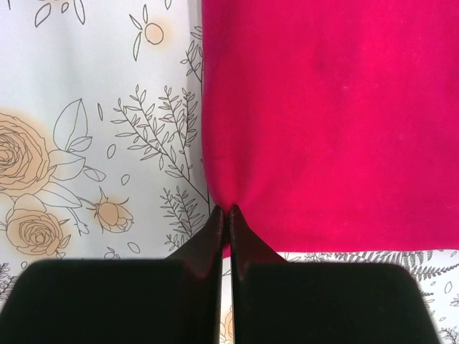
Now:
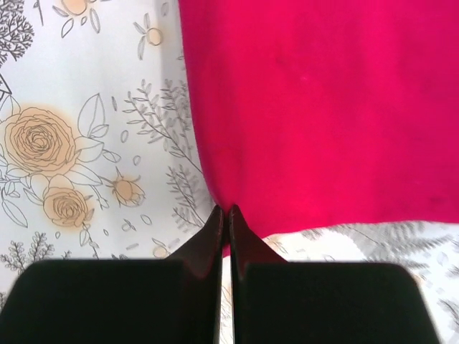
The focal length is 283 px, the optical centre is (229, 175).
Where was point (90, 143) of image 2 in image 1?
[69, 158]
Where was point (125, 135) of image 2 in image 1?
[112, 150]
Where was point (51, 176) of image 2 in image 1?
[17, 196]
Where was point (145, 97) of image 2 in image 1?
[139, 105]
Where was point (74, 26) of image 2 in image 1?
[51, 14]
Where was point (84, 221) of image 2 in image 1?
[58, 248]
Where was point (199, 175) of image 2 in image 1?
[199, 197]
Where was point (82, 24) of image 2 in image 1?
[62, 11]
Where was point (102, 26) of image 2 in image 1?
[87, 16]
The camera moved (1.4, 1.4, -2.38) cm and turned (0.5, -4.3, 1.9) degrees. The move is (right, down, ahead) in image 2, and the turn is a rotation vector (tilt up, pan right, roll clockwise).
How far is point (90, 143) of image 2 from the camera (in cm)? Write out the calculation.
Match in image 1: (69, 158)
Lens distortion: small
Without the rotation = (69, 158) rotated by (-0.5, 4.3, -1.9) degrees = (96, 166)
Parallax in y = 166 − 143 = 23 px
Pixels from centre = 166 − 175 = -9 px
Depth = (focal length × move down − pixels from centre × move ahead) / parallax = (283 × 1.4 − (-9) × (-2.38)) / 23 = (396.2 − 21.42) / 23 = 374.78 / 23 = 16.3 cm
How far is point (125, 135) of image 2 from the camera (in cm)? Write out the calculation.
Match in image 1: (112, 150)
Lens distortion: small
Without the rotation = (112, 150) rotated by (-0.5, 4.3, -1.9) degrees = (136, 157)
Parallax in y = 157 − 135 = 22 px
Pixels from centre = 157 − 175 = -18 px
Depth = (focal length × move down − pixels from centre × move ahead) / parallax = (283 × 1.4 − (-18) × (-2.38)) / 22 = (396.2 − 42.84) / 22 = 353.36 / 22 = 16.1 cm
